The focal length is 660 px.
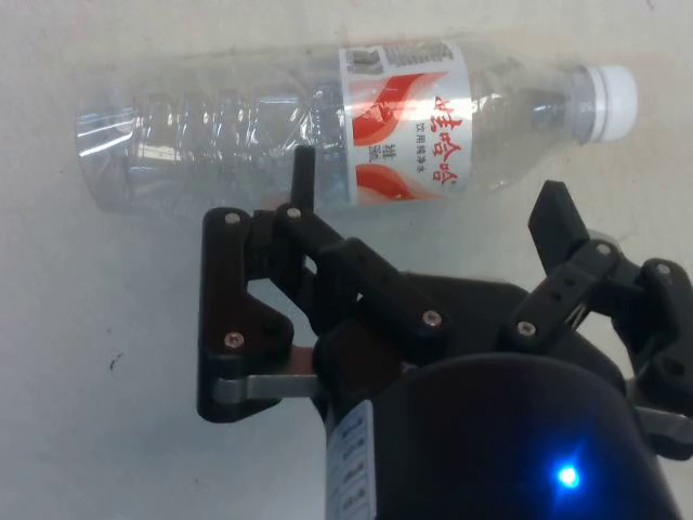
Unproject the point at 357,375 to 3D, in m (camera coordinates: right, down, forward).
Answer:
(0.002, 0.021, 0.133)

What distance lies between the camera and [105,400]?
1.380 feet

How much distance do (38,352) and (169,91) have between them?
21.6 centimetres

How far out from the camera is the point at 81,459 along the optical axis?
1.492 feet

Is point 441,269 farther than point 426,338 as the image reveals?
Yes

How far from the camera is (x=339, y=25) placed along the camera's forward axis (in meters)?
0.288

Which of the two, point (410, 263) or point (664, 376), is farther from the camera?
point (410, 263)

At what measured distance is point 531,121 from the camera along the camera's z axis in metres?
0.266

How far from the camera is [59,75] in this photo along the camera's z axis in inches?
11.57

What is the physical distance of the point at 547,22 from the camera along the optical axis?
29.3cm

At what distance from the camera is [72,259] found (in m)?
0.354

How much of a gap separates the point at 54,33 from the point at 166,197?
0.293 ft

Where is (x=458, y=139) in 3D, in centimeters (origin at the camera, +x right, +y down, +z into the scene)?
(4.2, -5.1, 25.4)

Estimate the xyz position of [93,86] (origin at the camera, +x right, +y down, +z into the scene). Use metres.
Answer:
(-0.114, -0.083, 0.298)

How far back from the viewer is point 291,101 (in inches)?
9.90

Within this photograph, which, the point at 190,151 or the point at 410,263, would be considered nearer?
the point at 190,151

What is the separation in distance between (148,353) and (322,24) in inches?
8.71

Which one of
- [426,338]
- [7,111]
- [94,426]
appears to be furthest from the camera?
[94,426]

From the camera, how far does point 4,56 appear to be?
0.943 ft

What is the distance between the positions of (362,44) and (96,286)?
7.70 inches

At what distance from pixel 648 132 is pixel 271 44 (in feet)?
0.617

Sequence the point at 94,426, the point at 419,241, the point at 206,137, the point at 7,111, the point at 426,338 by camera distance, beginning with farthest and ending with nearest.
the point at 94,426 → the point at 419,241 → the point at 7,111 → the point at 206,137 → the point at 426,338

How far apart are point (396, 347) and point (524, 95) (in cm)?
15.7
